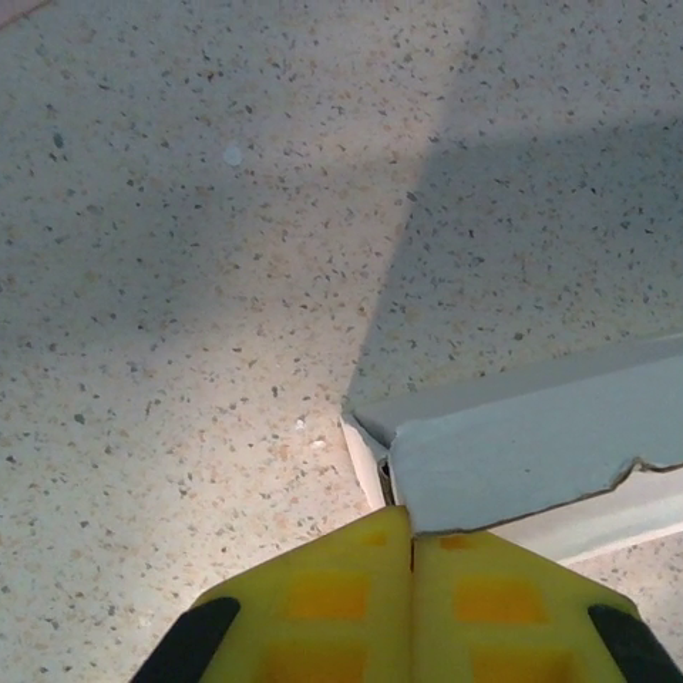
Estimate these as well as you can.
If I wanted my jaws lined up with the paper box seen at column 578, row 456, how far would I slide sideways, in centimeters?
From here, 2.9 cm to the right.
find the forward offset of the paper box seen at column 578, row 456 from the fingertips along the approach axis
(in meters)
0.010 m from the fingertips.
